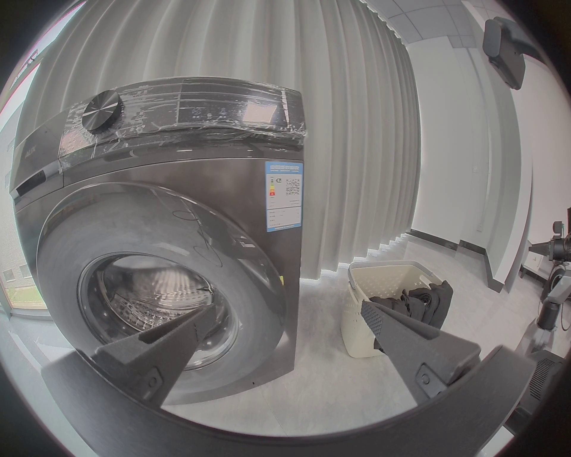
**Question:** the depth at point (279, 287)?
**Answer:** around 241 mm

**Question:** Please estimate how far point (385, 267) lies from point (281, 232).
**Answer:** around 600 mm

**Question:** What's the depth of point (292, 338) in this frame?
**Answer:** around 378 mm

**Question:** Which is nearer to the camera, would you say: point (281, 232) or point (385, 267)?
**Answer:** point (281, 232)

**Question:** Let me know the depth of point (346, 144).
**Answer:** around 833 mm

